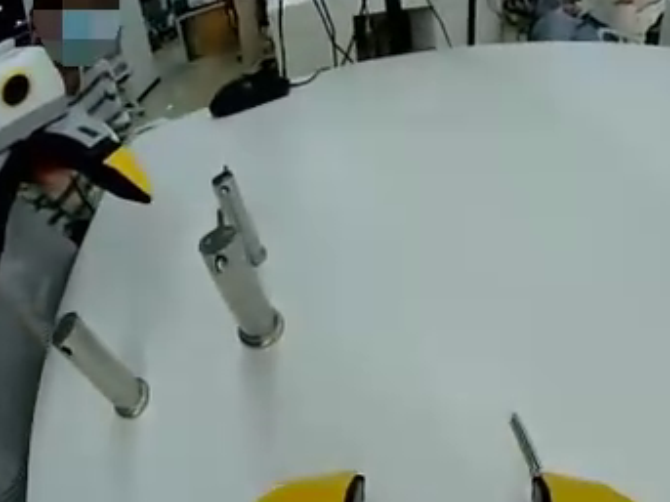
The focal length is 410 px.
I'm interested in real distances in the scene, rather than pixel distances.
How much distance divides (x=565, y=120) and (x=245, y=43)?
362.1cm

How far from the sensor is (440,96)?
0.43 m

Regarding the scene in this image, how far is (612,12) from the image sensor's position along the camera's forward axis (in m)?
1.42

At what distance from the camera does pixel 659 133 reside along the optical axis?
312 millimetres

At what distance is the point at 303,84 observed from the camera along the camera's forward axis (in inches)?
21.41

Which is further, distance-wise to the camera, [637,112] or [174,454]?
[637,112]

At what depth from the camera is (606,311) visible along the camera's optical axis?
0.18 metres

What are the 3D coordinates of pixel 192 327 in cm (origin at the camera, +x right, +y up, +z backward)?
(-8.7, -4.3, -23.5)

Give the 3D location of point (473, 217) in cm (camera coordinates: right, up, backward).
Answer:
(8.8, 2.3, -25.5)

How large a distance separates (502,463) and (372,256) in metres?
0.14

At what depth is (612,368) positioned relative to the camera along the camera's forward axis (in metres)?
0.15

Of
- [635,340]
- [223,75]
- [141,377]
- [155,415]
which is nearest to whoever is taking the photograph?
[635,340]

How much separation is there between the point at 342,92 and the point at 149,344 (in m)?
0.37

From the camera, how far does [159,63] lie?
469.1 centimetres

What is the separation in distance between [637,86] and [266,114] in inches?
19.08

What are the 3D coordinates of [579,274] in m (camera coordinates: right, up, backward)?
(0.135, -0.011, -0.201)

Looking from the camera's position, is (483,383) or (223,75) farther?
(223,75)

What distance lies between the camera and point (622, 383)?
0.15 metres

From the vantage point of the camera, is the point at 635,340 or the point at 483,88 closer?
the point at 635,340

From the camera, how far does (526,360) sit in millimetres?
170

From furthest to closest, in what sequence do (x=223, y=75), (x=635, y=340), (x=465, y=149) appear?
(x=223, y=75)
(x=465, y=149)
(x=635, y=340)

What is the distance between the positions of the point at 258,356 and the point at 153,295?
0.11 m

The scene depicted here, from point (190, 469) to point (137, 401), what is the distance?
5.3cm
